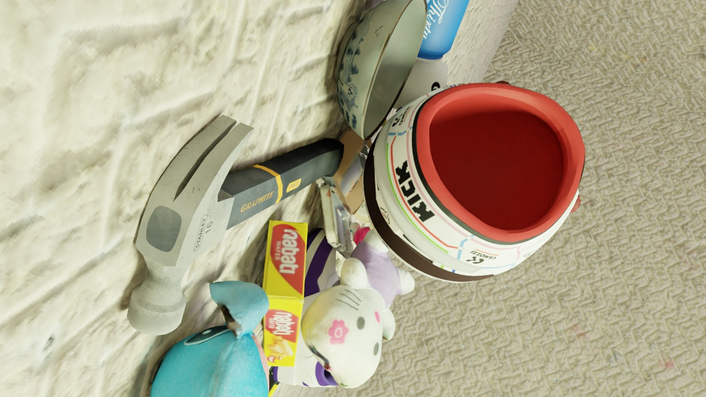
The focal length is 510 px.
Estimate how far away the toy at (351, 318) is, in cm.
66.6
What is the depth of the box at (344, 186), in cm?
71.0
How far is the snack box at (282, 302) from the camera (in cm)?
58.0
